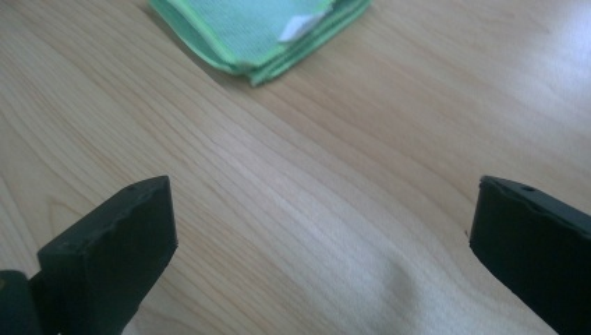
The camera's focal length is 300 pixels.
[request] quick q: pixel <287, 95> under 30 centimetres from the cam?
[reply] Yes
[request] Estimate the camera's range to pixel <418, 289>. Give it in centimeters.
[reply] 12.5 centimetres
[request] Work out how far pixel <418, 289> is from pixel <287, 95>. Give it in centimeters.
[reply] 12.0 centimetres
